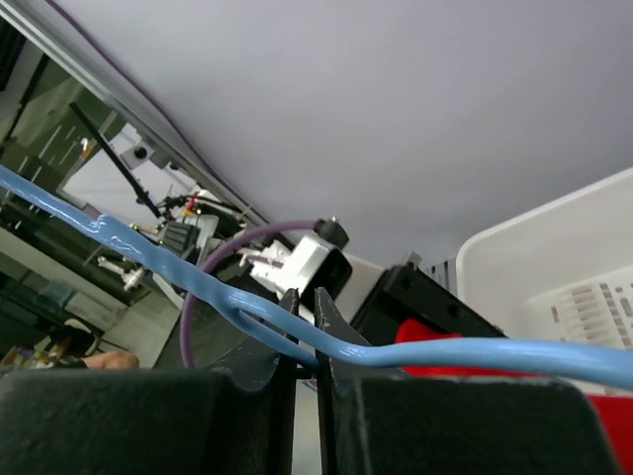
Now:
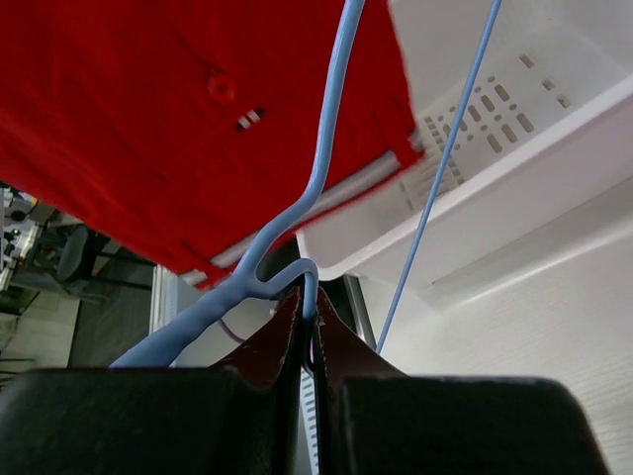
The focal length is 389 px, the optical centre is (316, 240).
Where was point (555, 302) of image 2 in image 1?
out of view
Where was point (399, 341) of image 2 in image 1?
out of view
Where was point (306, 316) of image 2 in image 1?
on the gripper
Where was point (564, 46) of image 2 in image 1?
out of view
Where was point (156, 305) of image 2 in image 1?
hidden
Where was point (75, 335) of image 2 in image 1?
[167, 341]
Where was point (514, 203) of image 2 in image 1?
out of view
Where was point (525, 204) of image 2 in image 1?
out of view
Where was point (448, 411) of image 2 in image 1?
on the gripper
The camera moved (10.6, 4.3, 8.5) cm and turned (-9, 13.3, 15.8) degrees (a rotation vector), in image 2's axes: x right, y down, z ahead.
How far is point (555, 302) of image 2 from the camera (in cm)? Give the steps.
Same point in image 1: out of view, so can't triangulate
Depth ≈ 36.9 cm
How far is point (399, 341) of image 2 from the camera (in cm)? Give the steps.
Same point in image 1: out of view, so can't triangulate
Depth ≈ 47.1 cm
